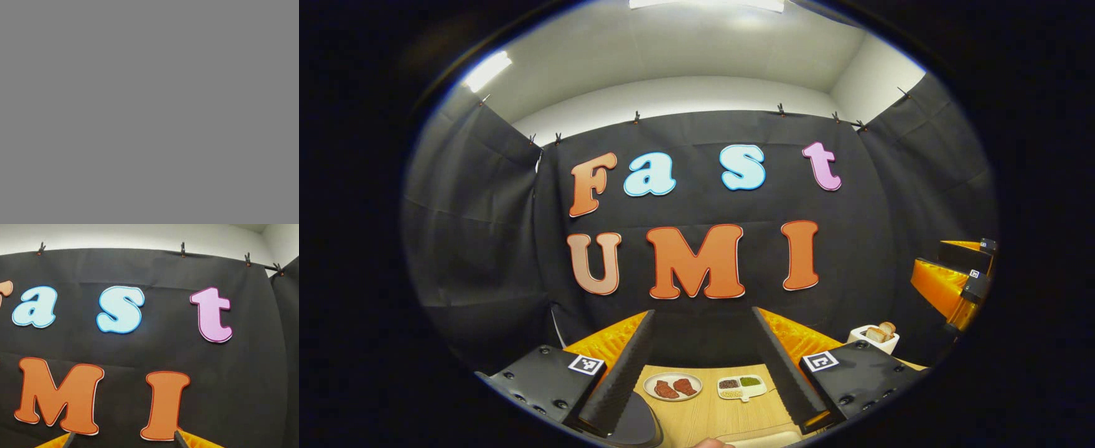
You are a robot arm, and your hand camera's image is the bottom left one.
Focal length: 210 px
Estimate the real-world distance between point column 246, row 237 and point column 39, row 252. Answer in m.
2.954 m
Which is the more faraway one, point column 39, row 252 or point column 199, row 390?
Point column 39, row 252
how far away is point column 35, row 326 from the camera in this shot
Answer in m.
0.817 m
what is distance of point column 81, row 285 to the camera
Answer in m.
0.929 m
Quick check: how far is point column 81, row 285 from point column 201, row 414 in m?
0.832 m
